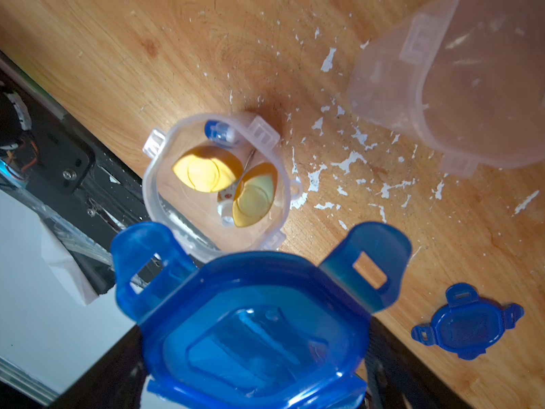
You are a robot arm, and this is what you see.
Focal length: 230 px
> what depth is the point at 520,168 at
The distance from the camera to the point at 520,168 is 25.1 centimeters.
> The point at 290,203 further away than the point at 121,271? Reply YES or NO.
YES
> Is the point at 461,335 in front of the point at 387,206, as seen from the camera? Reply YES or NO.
NO
